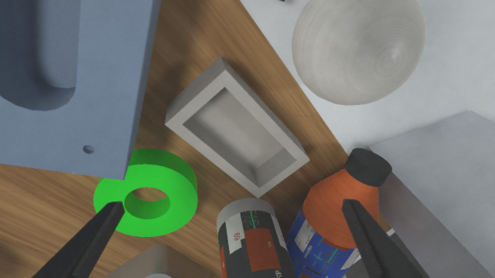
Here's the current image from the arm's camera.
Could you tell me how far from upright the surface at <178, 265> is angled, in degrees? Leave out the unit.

0

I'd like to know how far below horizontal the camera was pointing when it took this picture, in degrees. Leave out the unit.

56

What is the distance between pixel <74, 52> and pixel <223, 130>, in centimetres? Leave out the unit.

9.7

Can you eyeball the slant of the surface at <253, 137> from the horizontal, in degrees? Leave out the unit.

0

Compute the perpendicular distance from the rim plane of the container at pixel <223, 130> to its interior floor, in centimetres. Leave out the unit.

2.1

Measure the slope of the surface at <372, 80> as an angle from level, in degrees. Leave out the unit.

21

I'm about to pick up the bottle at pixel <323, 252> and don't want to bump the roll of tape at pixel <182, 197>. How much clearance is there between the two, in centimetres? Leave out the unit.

8.5

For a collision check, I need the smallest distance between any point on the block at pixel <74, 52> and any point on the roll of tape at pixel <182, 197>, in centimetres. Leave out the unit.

1.0

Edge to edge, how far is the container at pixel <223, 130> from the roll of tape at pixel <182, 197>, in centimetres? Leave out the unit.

2.6

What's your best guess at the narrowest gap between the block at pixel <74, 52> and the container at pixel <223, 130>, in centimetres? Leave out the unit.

1.5

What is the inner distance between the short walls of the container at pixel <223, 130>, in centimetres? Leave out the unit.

7.5

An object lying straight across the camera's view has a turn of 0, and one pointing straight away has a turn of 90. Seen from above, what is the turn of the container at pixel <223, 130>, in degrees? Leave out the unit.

50

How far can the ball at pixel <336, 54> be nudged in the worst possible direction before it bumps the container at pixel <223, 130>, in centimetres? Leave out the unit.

2.8

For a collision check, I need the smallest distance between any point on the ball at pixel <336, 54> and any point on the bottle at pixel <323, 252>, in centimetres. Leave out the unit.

5.0

